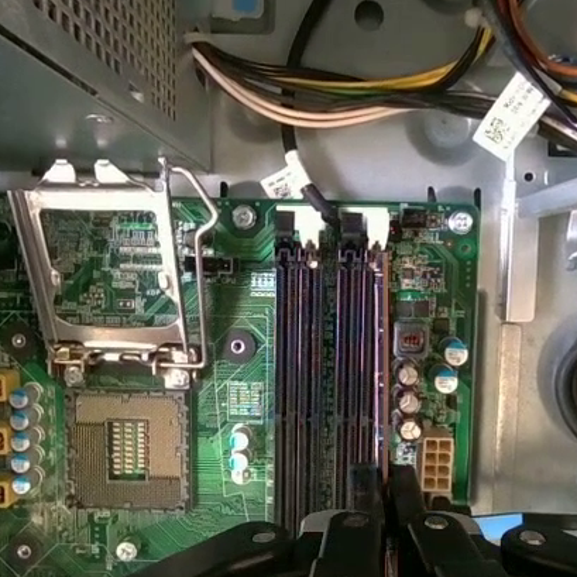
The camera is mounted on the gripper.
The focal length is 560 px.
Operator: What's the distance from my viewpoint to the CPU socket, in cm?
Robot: 19.2 cm.
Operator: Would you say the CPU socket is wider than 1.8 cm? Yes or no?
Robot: Yes.
